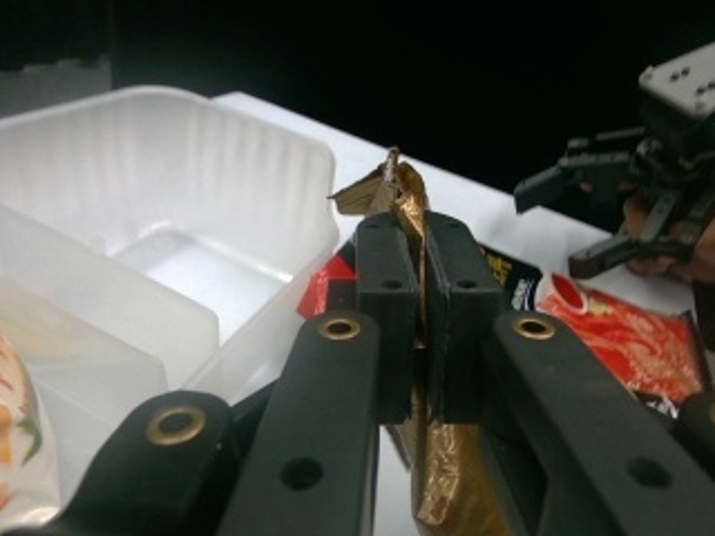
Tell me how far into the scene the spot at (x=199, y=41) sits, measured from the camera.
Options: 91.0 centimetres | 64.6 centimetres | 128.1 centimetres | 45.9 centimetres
128.1 centimetres
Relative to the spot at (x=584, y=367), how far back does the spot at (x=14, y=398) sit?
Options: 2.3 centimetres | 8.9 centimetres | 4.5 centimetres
8.9 centimetres
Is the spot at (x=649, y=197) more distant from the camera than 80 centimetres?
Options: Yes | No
No
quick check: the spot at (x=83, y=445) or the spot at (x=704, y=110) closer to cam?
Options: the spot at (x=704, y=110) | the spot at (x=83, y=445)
the spot at (x=83, y=445)
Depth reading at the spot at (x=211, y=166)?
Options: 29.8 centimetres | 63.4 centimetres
29.8 centimetres
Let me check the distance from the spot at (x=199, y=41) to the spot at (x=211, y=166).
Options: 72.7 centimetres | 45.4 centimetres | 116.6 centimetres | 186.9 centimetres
116.6 centimetres
